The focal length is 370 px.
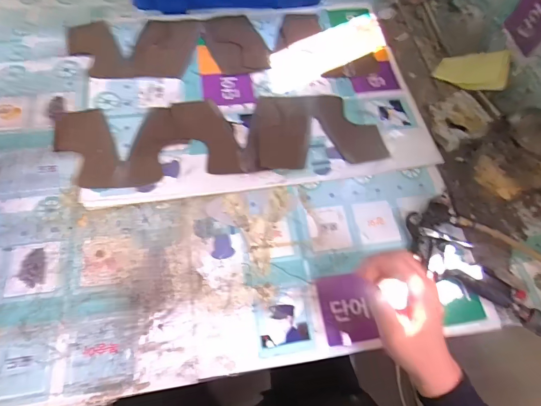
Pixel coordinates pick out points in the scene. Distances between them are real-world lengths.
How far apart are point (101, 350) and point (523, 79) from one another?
707mm

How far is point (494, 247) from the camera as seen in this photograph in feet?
1.640

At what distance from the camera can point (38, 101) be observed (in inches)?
22.91

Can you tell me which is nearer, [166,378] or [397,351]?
[397,351]

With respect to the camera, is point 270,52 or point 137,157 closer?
point 137,157

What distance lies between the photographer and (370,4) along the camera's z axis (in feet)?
2.372

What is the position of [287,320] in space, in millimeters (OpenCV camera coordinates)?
(22, 144, 451)

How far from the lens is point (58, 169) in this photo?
53.3 cm

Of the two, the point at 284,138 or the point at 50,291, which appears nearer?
the point at 50,291

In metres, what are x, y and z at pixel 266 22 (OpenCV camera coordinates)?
(-0.007, -0.339, 0.694)

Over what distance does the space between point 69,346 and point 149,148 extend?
0.277m

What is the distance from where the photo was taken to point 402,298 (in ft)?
1.221

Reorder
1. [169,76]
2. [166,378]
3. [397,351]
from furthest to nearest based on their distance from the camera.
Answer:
[169,76] > [166,378] > [397,351]

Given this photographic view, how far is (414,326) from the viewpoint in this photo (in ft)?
1.184

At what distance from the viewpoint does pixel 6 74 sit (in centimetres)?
61.2

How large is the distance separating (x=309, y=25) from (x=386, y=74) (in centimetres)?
18.7

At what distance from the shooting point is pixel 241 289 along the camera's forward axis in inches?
18.47

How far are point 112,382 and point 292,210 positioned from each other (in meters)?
0.301

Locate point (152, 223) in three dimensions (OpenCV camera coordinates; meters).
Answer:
(-0.159, 0.028, 0.500)

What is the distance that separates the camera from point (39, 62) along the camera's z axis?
0.622 meters

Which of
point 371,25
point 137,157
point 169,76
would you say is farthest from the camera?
point 371,25

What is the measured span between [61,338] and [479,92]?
28.18 inches

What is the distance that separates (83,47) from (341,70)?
44.8cm
